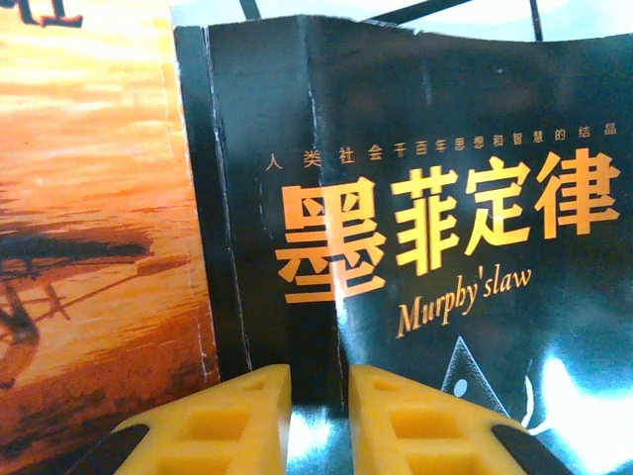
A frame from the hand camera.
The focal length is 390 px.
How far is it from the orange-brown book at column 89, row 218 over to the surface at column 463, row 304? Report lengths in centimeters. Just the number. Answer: 9.8
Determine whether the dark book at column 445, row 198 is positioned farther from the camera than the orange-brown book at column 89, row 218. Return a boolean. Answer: True
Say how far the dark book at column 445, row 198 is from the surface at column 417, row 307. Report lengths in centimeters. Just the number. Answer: 3.0
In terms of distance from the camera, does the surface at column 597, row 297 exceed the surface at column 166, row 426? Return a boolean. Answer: True
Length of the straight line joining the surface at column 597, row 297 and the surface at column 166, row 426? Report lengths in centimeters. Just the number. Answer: 14.3
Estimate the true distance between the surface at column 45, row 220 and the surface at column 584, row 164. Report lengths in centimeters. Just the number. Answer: 14.4
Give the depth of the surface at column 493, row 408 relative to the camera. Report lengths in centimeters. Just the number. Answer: 12.8
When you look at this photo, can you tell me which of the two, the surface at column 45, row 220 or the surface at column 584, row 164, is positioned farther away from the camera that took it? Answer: surface at column 584, row 164
